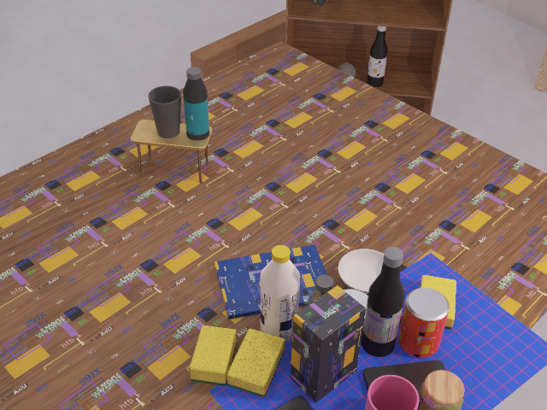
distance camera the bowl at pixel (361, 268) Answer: Somewhere near 4.6 ft.
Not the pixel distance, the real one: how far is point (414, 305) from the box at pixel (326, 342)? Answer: About 0.6 ft apart.
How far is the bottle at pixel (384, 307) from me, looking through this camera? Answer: Roughly 3.9 ft.
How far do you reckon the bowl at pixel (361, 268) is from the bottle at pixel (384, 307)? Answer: Roughly 0.8 ft in a straight line.
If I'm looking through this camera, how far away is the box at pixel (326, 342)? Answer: The camera is 3.6 ft from the box at pixel (326, 342).
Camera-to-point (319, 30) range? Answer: 8.7 ft.
